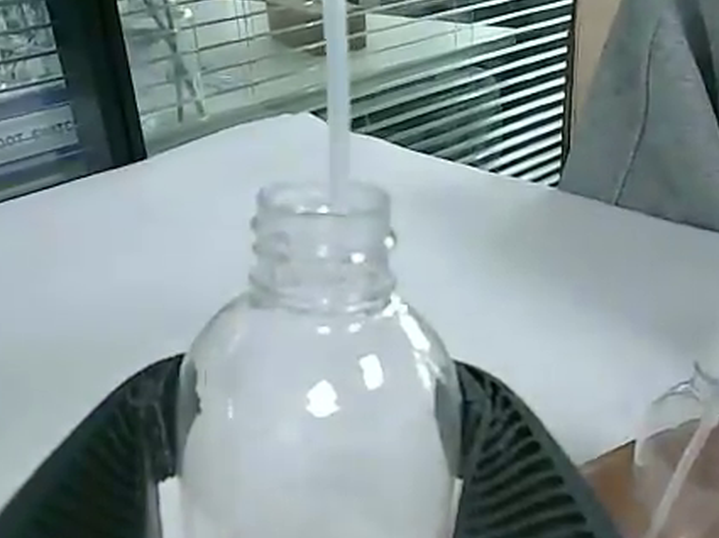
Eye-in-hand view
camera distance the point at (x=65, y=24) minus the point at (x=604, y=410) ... 46 centimeters
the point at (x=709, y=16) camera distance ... 48 centimeters
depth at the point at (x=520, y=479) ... 10 centimeters
